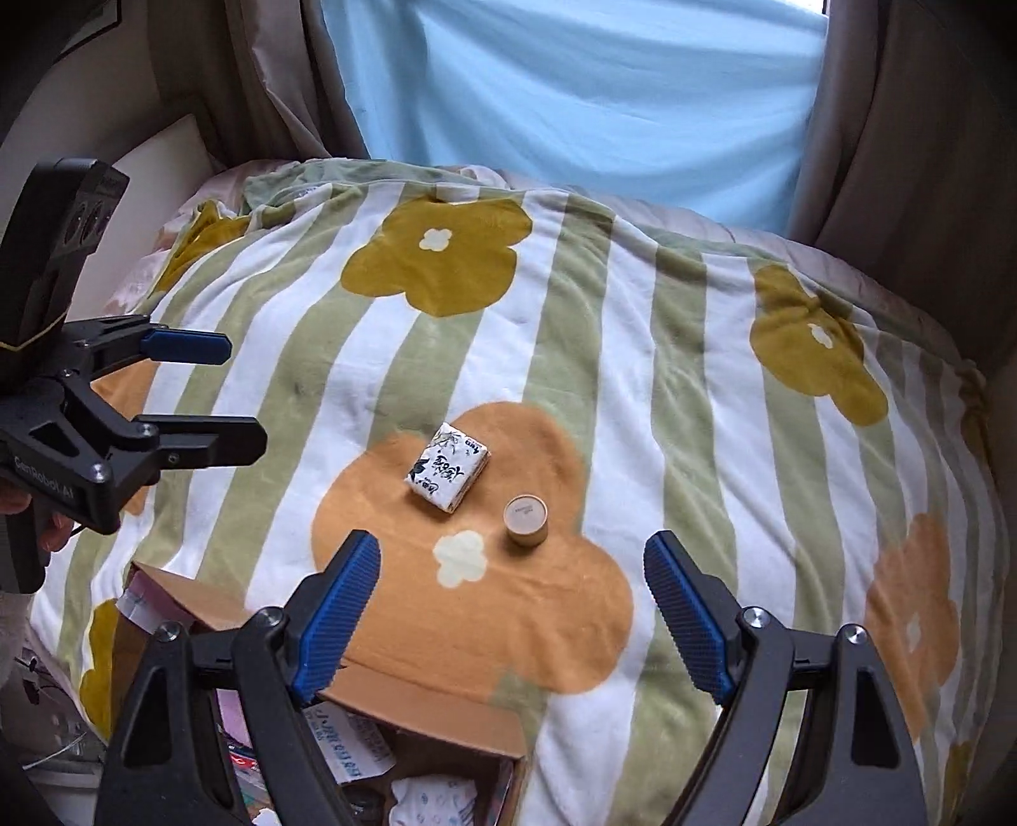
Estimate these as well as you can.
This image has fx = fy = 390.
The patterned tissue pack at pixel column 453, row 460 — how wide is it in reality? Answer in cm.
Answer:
4.9 cm.
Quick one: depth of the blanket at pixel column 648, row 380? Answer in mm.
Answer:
391 mm.
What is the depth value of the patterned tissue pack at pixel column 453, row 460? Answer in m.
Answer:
0.318 m.
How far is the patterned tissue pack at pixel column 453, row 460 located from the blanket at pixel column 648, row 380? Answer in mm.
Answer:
220 mm.
